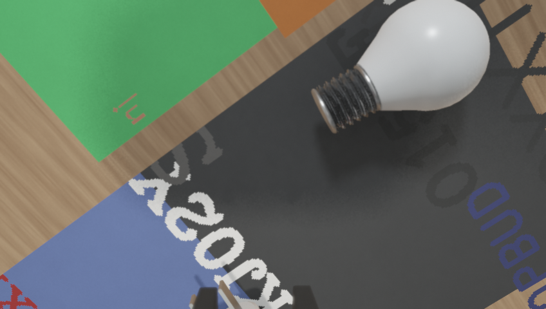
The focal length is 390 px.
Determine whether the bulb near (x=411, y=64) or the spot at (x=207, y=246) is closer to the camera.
The bulb near (x=411, y=64)
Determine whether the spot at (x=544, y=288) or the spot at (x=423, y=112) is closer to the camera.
The spot at (x=423, y=112)
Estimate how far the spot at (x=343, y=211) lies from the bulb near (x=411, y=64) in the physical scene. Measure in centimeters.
About 6.7 cm
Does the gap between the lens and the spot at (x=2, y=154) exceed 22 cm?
No
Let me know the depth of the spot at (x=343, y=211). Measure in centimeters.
About 15.8 cm
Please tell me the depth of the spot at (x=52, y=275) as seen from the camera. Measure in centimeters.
About 16.0 cm
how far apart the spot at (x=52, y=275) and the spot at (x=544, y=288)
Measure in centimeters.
About 20.9 cm
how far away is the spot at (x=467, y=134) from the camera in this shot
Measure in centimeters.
About 15.1 cm
